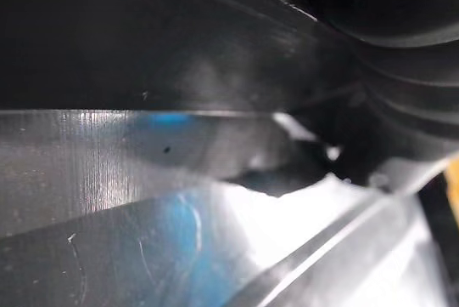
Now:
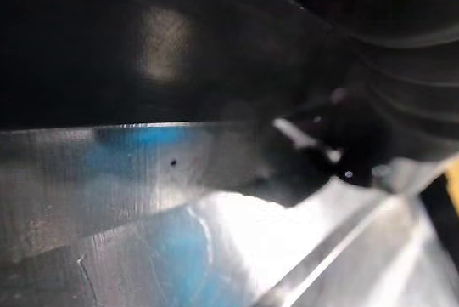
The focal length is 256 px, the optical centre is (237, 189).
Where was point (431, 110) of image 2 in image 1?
on the gripper
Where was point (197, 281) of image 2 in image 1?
moved
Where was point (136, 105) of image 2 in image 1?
on the gripper
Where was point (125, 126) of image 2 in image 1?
moved
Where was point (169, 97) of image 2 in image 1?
on the gripper
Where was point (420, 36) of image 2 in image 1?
on the gripper
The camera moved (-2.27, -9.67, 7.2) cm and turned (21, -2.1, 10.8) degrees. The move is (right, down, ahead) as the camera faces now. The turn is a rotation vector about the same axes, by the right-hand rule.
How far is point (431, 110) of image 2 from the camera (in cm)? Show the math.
Match in image 1: it moves with the camera, so can't triangulate
Estimated depth ≈ 7.5 cm
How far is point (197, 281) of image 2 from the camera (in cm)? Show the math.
Match in image 1: it moved, so can't triangulate
Estimated depth ≈ 7.4 cm
